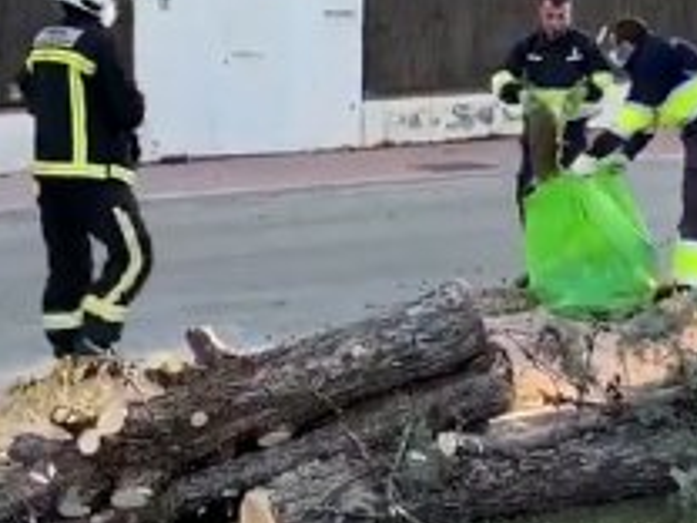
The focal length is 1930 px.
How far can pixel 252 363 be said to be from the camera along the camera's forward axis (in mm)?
6086

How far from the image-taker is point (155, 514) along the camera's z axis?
19.9 ft

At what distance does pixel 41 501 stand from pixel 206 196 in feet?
32.2

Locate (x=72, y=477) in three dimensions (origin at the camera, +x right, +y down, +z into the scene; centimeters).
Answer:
(-85, 66, 601)

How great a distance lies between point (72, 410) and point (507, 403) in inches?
56.0

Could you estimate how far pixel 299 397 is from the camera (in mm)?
6034

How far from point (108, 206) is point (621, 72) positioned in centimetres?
390

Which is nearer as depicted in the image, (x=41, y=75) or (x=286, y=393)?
(x=286, y=393)

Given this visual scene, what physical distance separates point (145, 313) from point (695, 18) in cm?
1141

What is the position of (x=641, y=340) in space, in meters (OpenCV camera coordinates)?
(1.01, 0.27, 6.70)

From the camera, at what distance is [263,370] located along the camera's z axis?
606 cm

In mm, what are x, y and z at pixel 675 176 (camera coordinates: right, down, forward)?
(2715, -711, 16053)

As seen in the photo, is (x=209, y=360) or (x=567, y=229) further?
(x=567, y=229)

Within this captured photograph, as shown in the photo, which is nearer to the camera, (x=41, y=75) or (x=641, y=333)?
(x=641, y=333)

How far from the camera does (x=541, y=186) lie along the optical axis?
8762mm

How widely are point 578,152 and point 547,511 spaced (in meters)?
3.38

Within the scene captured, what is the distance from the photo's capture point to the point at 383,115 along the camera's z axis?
1876cm

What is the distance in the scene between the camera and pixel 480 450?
6.20m

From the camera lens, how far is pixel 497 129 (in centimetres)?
1944

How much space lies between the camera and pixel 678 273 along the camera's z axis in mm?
9248

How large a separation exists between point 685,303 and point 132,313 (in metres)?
4.53
